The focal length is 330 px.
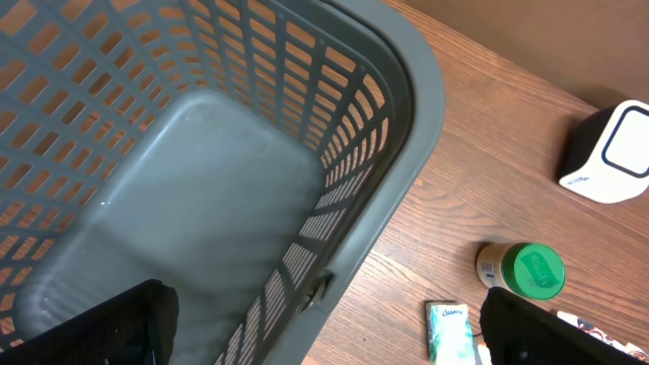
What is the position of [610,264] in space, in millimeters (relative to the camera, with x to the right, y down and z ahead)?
(424, 120, 484)

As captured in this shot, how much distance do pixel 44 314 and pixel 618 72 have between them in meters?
0.812

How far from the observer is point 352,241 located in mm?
172

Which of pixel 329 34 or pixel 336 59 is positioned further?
pixel 336 59

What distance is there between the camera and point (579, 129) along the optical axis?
0.498m

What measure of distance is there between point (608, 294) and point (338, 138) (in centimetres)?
46.7

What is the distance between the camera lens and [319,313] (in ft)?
0.548

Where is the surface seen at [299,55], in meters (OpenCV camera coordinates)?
(-0.024, -0.116, 0.297)

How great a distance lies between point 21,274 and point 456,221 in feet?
1.754

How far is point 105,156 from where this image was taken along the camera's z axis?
371 mm

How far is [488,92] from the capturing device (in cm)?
51.9

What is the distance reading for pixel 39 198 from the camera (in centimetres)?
31.9

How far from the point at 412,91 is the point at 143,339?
0.173m

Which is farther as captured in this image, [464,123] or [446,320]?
[464,123]

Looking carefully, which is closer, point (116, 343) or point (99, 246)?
point (116, 343)

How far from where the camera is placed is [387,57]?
20.2 cm

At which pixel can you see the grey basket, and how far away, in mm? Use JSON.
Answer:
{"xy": [407, 121], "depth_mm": 192}

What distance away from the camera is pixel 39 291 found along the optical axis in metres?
0.374
